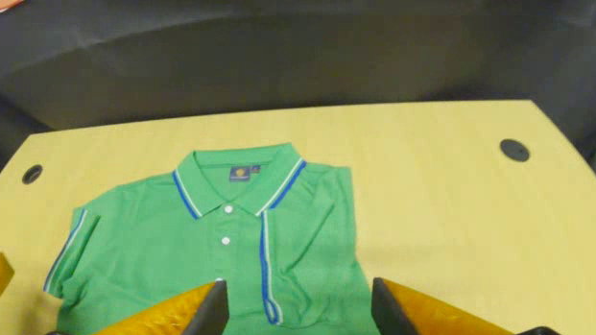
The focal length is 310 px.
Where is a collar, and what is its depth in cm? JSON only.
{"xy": [280, 161], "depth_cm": 41.4}
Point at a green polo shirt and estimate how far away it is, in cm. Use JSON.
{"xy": [242, 219], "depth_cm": 34.7}
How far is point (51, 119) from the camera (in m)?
0.516
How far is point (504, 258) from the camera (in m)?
0.264
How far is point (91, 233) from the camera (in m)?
0.336
